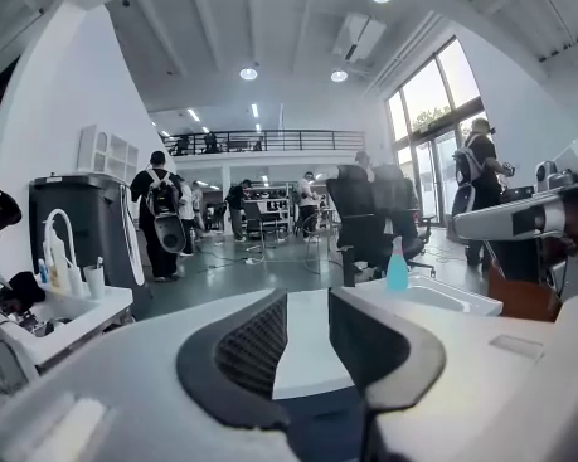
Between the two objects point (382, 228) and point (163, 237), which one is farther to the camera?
point (163, 237)

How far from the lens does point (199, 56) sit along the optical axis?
4.14m

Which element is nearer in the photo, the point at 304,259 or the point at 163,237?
the point at 163,237

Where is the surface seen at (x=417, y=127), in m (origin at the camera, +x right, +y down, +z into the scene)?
(3.587, -2.774, 4.099)

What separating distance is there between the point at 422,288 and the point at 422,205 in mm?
5205

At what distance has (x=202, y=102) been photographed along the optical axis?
5.52 meters

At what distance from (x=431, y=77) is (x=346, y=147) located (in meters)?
3.58

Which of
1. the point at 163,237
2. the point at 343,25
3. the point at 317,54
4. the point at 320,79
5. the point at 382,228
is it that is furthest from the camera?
the point at 320,79

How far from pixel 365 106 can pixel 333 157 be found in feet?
8.15

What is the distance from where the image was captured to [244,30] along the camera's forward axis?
11.548 feet

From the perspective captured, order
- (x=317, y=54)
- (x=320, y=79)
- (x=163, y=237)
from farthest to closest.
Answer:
(x=320, y=79) → (x=317, y=54) → (x=163, y=237)

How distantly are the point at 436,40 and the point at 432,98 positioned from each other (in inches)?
56.96

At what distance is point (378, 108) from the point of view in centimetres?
552.0

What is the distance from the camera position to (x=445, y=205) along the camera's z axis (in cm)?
379.1

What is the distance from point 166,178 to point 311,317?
227.0 cm

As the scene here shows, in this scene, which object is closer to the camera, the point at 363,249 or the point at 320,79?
the point at 363,249

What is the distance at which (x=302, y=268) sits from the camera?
2.56 meters

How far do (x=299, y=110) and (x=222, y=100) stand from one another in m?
2.82

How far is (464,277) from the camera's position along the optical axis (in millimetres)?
1484

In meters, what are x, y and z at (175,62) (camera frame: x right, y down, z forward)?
(-3.641, -4.931, 3.976)

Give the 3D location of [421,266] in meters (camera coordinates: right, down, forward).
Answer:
(1.415, 0.432, 1.815)

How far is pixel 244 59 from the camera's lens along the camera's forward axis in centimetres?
460.0

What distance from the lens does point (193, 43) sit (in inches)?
143.53
